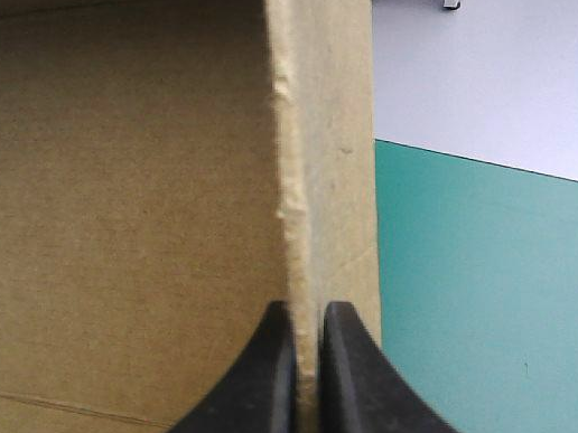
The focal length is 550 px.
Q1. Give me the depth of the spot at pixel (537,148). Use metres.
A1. I'd say 1.406 m.

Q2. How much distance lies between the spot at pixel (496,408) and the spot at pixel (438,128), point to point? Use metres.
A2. I get 1.240 m.

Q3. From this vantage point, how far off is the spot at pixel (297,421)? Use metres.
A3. I'd say 0.104 m.

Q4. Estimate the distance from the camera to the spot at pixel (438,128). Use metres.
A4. It's about 1.608 m away.

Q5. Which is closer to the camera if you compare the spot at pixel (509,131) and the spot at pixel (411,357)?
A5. The spot at pixel (411,357), by the look of it.

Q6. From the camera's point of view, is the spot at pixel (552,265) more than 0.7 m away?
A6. No.

